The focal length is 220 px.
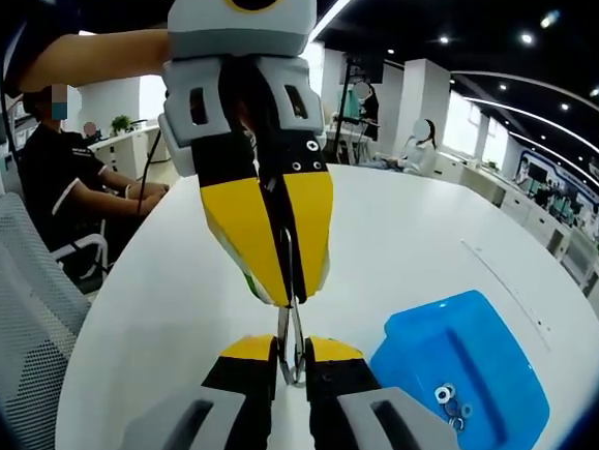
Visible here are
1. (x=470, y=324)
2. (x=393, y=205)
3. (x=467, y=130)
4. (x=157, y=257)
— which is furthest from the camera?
(x=467, y=130)

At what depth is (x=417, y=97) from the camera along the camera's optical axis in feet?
10.328

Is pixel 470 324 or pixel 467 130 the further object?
pixel 467 130

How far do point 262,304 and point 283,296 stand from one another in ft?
0.425

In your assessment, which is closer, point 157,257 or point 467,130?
point 157,257

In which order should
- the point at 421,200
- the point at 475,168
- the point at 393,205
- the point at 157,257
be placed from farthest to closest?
1. the point at 475,168
2. the point at 421,200
3. the point at 393,205
4. the point at 157,257

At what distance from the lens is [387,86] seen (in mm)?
3633

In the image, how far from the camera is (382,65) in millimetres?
1305

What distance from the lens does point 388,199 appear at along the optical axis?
475mm

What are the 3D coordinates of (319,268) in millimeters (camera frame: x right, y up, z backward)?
(7, -16, -79)

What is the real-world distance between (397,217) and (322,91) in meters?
4.145

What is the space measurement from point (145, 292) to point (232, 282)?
9.6 cm

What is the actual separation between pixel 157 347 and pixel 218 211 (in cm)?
14.7

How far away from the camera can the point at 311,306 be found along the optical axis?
0.194 m

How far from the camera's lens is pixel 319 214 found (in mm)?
81

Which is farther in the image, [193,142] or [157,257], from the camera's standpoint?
[157,257]

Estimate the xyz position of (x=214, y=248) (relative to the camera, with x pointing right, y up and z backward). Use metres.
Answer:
(-0.104, -0.028, -0.253)

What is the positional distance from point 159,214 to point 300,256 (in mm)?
331

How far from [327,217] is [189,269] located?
19.3 cm

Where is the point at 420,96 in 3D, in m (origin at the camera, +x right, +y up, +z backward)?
(2.224, 2.392, -3.063)

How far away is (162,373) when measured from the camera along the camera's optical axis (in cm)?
11.0

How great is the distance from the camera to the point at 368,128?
7.113 feet

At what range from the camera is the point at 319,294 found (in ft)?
0.685
